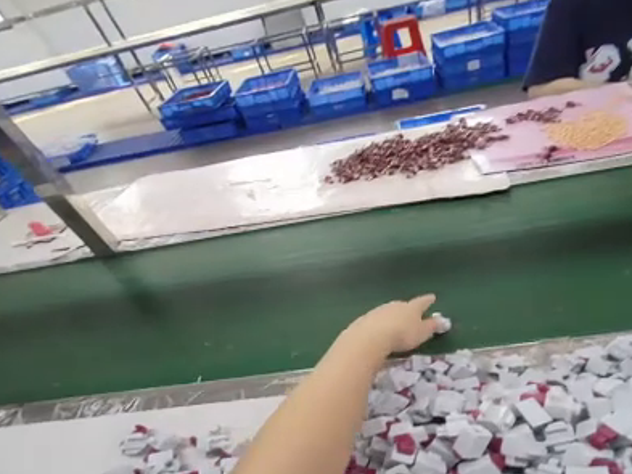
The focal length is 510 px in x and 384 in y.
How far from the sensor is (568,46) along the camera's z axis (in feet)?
3.822

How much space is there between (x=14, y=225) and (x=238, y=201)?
2.004ft

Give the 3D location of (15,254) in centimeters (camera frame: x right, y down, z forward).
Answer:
(-59.9, 5.5, 107.2)

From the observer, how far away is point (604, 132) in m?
0.875

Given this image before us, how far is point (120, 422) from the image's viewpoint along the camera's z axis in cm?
49.0

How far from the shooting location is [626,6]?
1.119m

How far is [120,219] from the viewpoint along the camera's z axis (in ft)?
3.487

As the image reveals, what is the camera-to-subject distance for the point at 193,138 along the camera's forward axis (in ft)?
13.366

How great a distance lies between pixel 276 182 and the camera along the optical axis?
3.458 feet

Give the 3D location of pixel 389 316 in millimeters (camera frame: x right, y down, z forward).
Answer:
(60, 86, 397)

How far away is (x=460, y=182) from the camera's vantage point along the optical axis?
828mm

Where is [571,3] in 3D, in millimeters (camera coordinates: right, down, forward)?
(534, -629, 1164)

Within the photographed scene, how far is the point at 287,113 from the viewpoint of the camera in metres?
4.031
